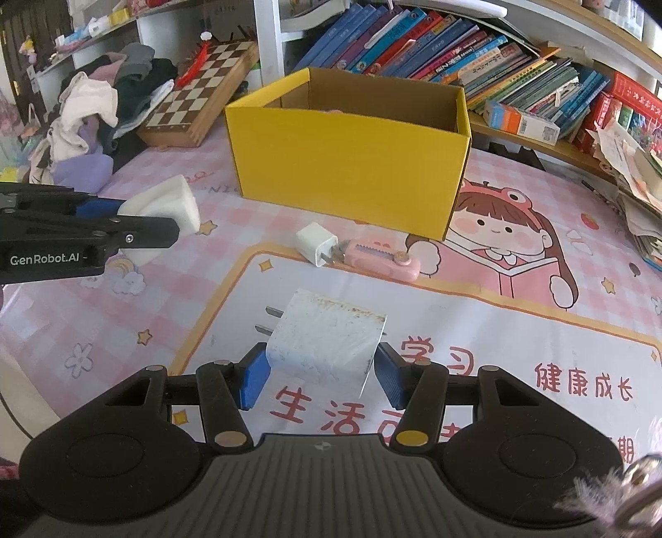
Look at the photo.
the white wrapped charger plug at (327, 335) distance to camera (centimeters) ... 13.2
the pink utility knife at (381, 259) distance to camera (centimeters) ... 26.8
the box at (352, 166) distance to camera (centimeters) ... 27.7
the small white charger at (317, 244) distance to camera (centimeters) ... 26.9
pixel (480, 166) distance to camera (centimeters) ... 41.8
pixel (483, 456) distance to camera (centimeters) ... 4.7
